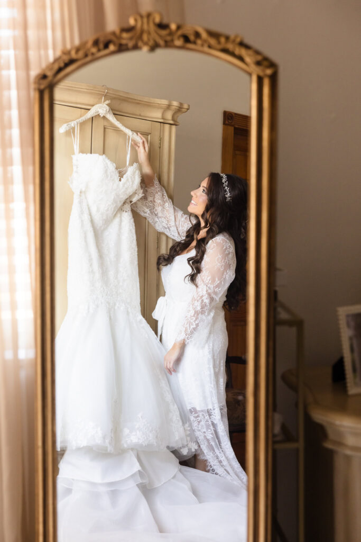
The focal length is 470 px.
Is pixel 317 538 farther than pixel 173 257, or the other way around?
pixel 317 538

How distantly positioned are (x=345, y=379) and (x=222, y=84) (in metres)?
1.06

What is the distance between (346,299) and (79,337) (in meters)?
1.17

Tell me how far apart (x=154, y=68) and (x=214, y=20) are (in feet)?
2.01

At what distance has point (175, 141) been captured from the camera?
1376 mm

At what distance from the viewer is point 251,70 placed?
125cm

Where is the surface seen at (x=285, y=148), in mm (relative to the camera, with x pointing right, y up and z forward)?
(418, 489, 1868)

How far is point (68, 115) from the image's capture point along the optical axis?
1345 millimetres

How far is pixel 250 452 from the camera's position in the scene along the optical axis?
1312 mm

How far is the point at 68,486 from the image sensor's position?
1396 mm

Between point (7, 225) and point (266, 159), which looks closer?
point (266, 159)

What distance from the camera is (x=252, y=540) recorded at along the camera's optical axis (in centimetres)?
134

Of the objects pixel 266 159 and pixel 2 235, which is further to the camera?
pixel 2 235

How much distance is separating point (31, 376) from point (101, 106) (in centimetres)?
89

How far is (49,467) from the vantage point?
135 cm

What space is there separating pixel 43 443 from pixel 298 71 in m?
1.64

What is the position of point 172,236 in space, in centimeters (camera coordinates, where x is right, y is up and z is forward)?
(-2, 10, 138)

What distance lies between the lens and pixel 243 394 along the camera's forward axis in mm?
1355

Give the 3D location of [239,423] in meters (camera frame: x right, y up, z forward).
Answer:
(0.17, -0.45, 1.37)

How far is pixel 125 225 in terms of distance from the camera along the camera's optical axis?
54.9 inches

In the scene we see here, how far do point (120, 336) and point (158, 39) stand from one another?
0.83 meters
